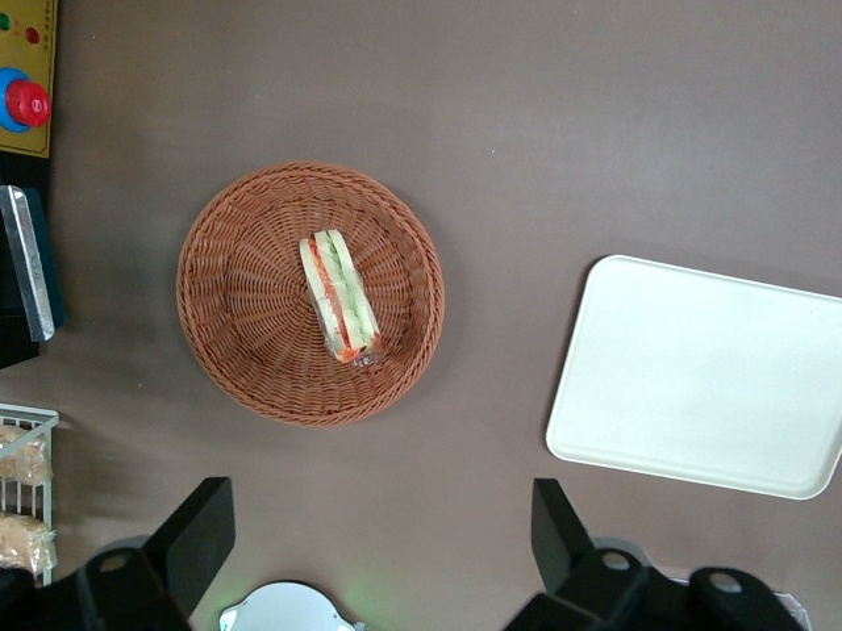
to point at the sandwich at (340,296) how must the gripper move in left right and up down
[centimeters] Digits only. Count left and down as positive.
7.0, -2.0
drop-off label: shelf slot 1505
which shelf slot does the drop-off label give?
The label gives shelf slot 1505.
Teleop check — nudging the hand 20 centimeters forward, would it still be short of the sandwich at (340,296)? Write 1 for yes and 0 for no.
1
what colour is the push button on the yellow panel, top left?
red with a blue surround
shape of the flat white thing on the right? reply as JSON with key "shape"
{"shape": "rounded rectangle"}
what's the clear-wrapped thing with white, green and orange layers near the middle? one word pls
Sandwich
